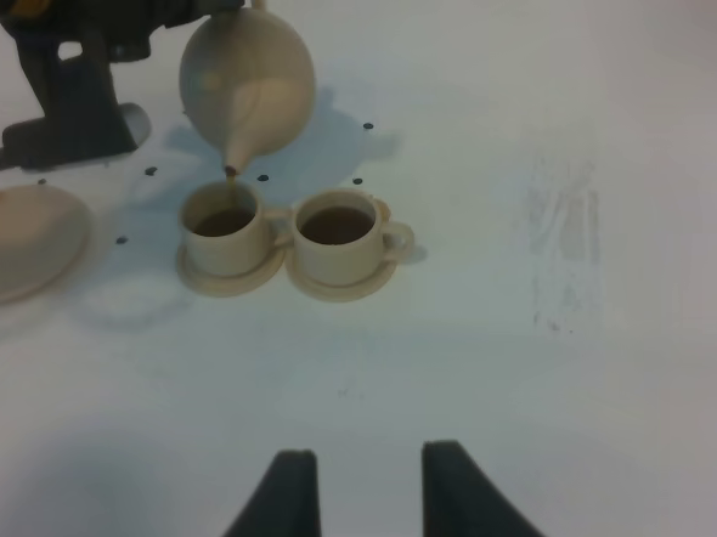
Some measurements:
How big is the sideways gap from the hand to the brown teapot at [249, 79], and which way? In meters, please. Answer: left: 0.05m
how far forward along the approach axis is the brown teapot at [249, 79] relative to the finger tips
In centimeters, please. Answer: 31cm
